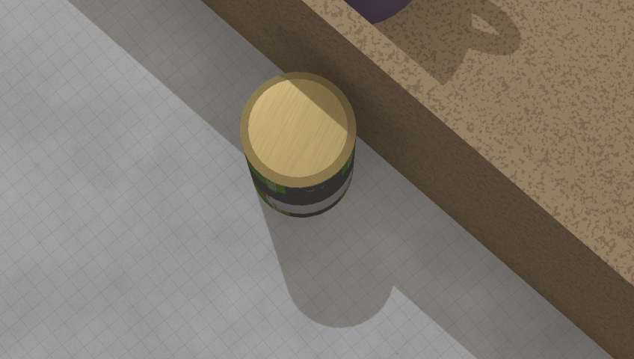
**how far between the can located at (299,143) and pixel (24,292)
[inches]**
8.1

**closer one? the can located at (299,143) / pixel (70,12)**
can located at (299,143)

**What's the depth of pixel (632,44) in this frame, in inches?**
39.9

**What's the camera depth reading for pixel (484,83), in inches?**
39.9

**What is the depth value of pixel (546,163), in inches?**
39.6

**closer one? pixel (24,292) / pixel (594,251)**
pixel (594,251)

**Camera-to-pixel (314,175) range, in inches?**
34.5

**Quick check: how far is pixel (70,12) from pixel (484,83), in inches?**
8.7

